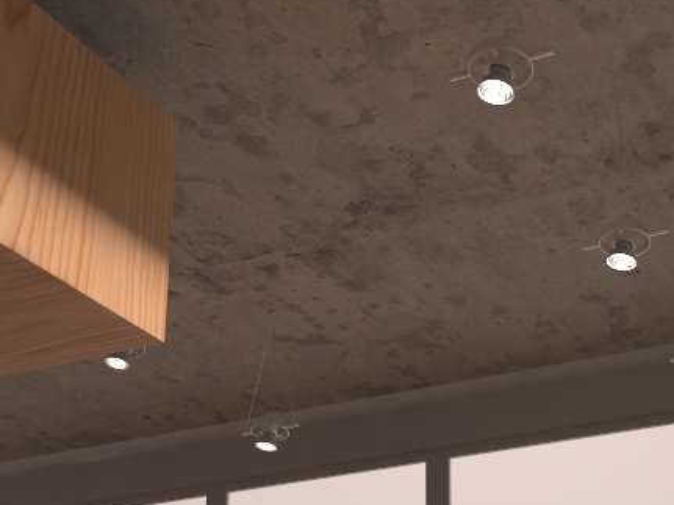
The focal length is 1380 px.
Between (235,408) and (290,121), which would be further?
(235,408)

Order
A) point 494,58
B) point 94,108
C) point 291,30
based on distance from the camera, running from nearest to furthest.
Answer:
point 494,58, point 94,108, point 291,30

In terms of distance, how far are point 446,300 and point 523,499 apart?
2.85ft

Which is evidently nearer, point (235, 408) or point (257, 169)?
point (257, 169)

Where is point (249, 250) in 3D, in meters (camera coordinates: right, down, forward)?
(-0.28, 0.00, 4.51)

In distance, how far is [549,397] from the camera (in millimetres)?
5176

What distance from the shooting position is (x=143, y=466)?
5.99 meters

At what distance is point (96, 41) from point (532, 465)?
2423 mm

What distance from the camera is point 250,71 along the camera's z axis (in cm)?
364

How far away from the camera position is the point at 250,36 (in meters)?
3.52

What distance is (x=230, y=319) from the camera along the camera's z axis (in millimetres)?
4992

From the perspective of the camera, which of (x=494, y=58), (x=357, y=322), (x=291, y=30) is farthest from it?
(x=357, y=322)

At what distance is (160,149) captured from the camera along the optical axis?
3399mm

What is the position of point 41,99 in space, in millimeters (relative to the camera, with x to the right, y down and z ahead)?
(-606, -308, 3040)

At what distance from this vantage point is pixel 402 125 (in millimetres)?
3835

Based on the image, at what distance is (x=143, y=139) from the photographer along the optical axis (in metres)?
3.34

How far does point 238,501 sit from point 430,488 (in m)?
0.89

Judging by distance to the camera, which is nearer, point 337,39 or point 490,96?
point 490,96

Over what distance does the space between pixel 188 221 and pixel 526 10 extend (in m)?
1.42

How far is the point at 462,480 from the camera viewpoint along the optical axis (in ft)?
17.2

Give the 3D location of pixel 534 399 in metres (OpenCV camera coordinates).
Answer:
(0.75, 0.55, 5.20)

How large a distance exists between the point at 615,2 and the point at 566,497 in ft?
7.39

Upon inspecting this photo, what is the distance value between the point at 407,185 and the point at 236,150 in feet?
1.66
